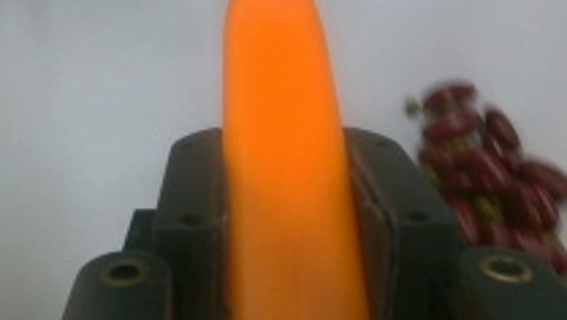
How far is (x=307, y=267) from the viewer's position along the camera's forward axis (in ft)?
0.276

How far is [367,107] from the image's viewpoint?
0.642ft

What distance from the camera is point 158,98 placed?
8.62 inches

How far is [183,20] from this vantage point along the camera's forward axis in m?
0.243

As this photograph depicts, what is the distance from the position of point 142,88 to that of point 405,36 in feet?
0.327

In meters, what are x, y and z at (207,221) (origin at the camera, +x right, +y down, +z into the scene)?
(-0.010, 0.008, 0.077)

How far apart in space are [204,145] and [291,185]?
2.4cm

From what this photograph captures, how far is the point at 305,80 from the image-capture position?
0.309 feet

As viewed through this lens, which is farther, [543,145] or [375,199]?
[543,145]

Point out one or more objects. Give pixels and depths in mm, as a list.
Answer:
- brush handle (272,63): 93 mm

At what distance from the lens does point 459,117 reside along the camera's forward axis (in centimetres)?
18.4

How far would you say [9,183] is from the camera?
0.697 ft

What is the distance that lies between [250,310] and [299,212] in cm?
1.6

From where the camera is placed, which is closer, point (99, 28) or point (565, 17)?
point (565, 17)

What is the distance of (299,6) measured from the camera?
99 millimetres

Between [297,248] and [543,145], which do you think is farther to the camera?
[543,145]

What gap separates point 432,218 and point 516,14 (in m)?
0.150

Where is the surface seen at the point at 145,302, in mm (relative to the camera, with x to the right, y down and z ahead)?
(-15, 16, 65)
